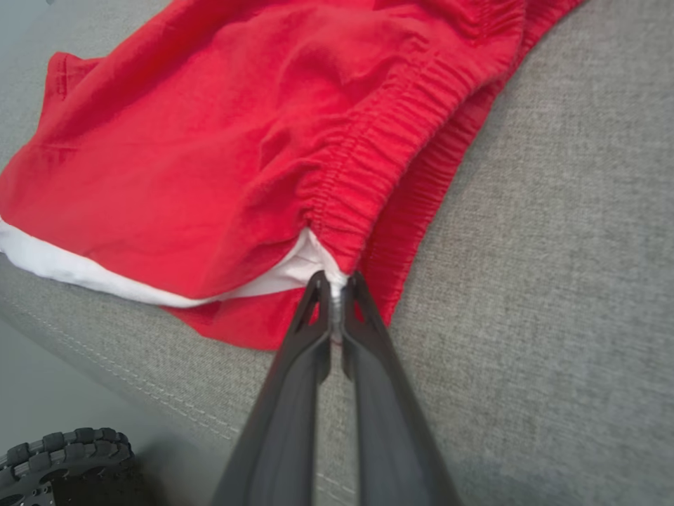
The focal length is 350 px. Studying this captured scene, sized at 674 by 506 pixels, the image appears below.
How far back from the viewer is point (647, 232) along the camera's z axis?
95 millimetres

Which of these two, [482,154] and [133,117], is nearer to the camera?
[482,154]

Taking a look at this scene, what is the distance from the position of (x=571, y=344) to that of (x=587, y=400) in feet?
0.046

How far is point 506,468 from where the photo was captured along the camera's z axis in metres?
0.091

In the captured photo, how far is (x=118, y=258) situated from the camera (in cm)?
15.0

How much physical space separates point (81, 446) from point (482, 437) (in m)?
0.422

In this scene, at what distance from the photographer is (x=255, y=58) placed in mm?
153

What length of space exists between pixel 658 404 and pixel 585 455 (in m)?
0.021

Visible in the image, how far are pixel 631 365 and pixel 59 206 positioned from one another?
0.796ft

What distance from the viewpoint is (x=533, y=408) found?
0.303 ft

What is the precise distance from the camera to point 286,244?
4.66 inches

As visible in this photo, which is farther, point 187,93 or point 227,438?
point 187,93

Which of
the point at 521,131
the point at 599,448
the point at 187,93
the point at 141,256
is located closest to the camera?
the point at 599,448

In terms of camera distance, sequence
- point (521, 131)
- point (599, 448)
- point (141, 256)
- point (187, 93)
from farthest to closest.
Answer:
point (187, 93) > point (141, 256) > point (521, 131) > point (599, 448)

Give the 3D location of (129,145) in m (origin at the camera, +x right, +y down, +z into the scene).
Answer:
(-0.110, -0.057, 0.177)

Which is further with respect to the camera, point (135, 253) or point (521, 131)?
point (135, 253)

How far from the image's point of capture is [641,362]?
8.7 cm

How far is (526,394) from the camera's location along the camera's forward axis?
94mm

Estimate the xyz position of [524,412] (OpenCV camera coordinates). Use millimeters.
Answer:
(50, 42, 93)

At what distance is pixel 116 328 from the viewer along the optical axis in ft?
0.514

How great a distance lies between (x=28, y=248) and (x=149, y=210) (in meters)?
0.083

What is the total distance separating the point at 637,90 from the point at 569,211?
0.156 feet

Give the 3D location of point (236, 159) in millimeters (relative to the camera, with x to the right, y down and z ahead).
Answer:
(-42, -39, 143)
